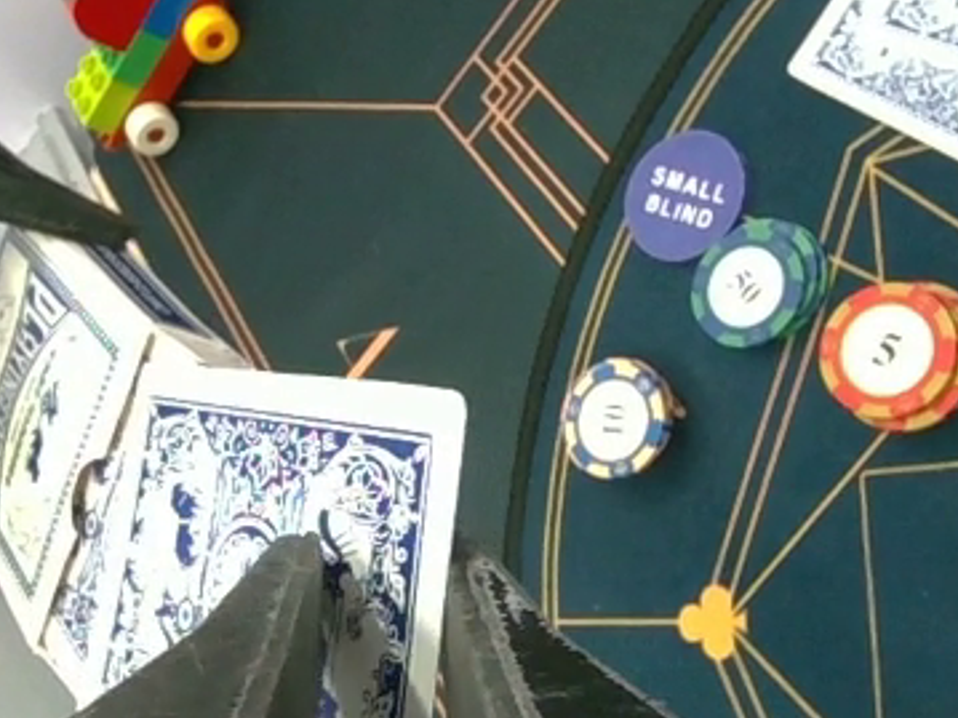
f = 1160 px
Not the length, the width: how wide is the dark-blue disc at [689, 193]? 1.9 in.
